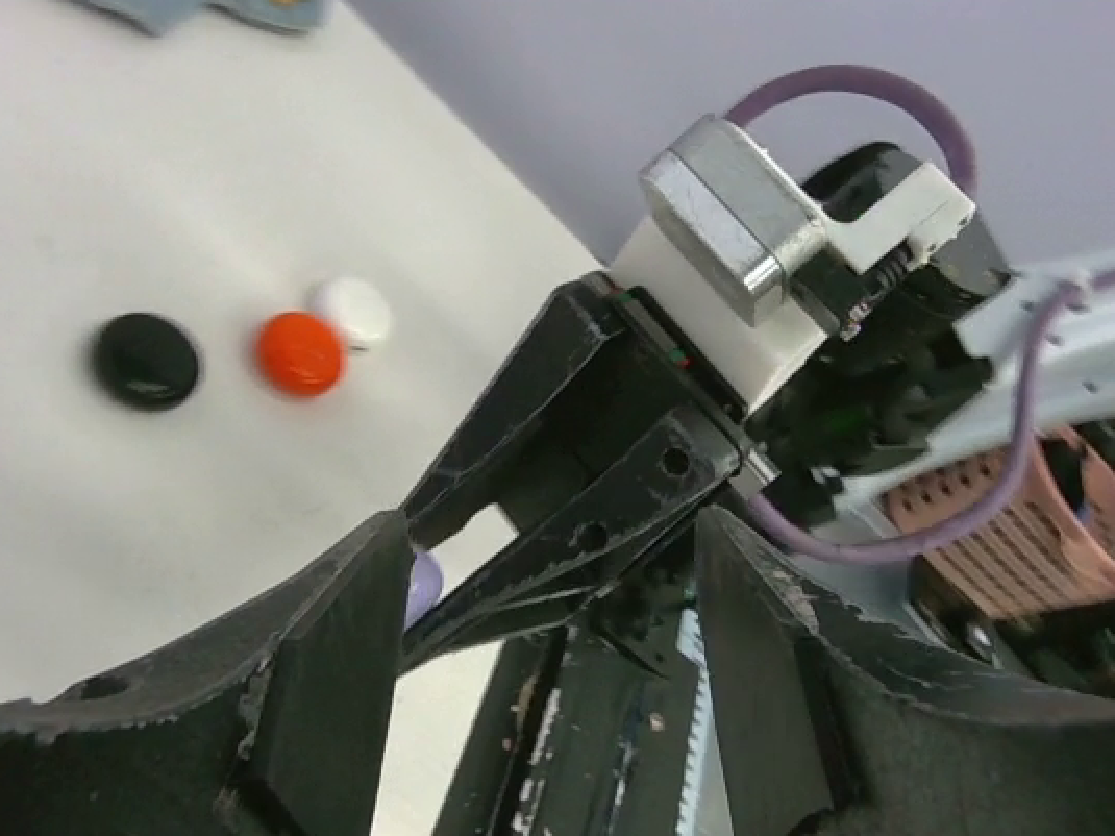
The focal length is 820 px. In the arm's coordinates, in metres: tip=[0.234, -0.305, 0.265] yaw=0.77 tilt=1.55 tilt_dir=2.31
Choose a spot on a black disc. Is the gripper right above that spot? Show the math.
Black disc: pixel (146, 365)
Going straight down, the gripper lands at: (120, 790)
Offset right in the image ≈ -0.047 m (as if seen from straight overhead; perspective puts the point's pixel right of the landing spot)
Offset up in the image ≈ 0.171 m
Image right, in the arm's axes = (cos(yaw), sin(yaw)) = (cos(0.77), sin(0.77)) = (0.718, 0.696)
Image up, in the arm's axes = (-sin(yaw), cos(yaw)) = (-0.696, 0.718)
Move = offset right * image right + offset up * image up = -0.047 * (0.718, 0.696) + 0.171 * (-0.696, 0.718) = (-0.153, 0.090) m
Goal = tip + move = (0.234, -0.305) + (-0.153, 0.090) = (0.081, -0.215) m
Distance to move = sqrt((-0.153)^2 + 0.090^2) = 0.178 m
Lined up (within 0.02 m)? 0.178 >= 0.02, so no
